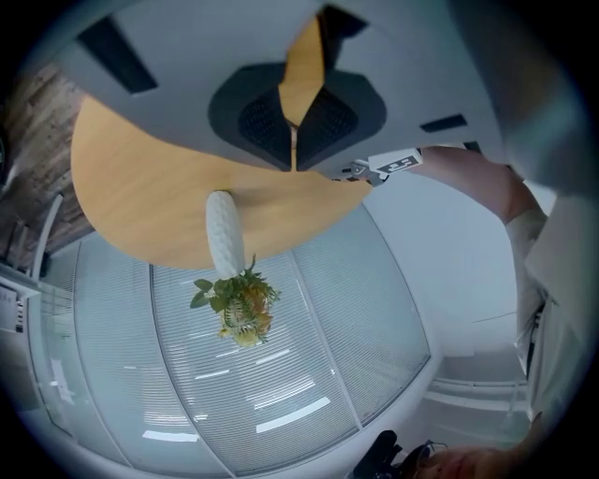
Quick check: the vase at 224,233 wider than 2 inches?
Yes
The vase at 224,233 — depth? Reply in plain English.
Its depth is about 10.1 inches.
